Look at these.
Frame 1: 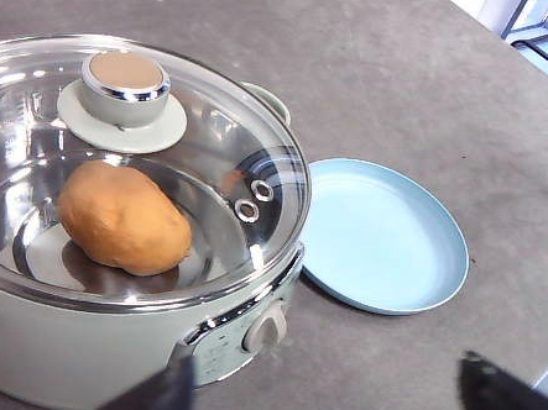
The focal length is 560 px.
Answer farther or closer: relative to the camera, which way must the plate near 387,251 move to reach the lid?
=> Closer.
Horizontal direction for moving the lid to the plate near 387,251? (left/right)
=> Right.
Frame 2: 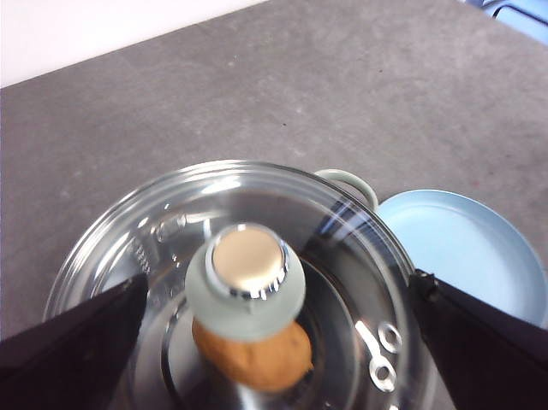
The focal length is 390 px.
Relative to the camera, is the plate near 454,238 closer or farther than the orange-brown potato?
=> Farther.
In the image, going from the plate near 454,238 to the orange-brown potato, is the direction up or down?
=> Down.
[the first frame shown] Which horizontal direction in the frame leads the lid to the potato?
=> Right.
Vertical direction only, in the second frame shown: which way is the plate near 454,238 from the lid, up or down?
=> Up.
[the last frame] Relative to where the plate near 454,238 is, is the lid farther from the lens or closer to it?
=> Closer.
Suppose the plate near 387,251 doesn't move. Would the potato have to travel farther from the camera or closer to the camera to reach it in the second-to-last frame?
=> Farther.
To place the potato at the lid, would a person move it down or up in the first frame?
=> Up.
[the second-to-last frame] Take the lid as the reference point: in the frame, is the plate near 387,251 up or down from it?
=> Down.
